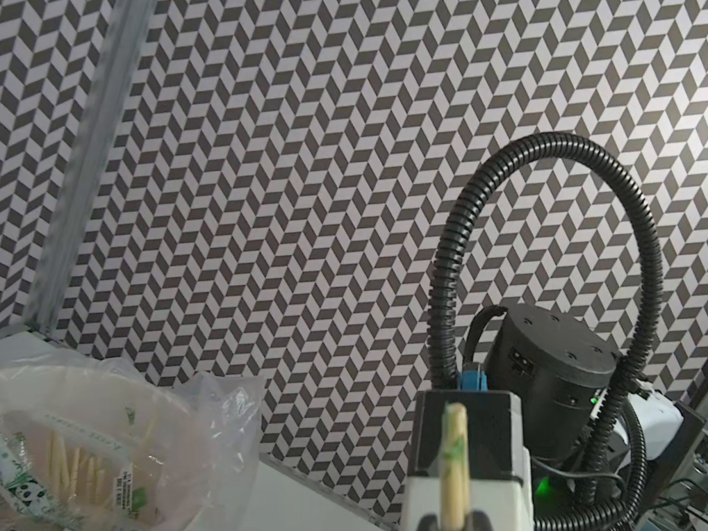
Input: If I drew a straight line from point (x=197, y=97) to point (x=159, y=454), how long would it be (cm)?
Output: 48.0
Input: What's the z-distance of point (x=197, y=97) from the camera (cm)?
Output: 70.7
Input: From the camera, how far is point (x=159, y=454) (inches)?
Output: 15.9
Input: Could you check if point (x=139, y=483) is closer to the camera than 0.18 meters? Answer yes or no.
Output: No.
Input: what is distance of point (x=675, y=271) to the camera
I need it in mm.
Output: 596
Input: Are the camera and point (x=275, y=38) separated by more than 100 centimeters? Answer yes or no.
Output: No.
